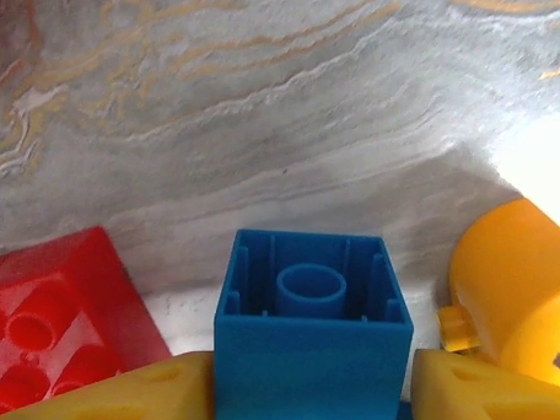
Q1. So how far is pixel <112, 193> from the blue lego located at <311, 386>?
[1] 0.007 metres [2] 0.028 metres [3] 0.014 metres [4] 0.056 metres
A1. 4

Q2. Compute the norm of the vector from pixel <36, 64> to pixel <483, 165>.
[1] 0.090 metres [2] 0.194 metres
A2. 1

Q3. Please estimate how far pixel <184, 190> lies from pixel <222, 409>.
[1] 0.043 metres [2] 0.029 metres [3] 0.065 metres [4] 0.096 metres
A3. 1

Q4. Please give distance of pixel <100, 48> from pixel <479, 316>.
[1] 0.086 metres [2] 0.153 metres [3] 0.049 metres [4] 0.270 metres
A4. 1

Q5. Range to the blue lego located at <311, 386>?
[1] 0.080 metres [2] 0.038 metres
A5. 1

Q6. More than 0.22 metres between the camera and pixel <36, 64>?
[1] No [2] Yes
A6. 1

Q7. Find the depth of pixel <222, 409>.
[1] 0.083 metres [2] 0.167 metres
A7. 1

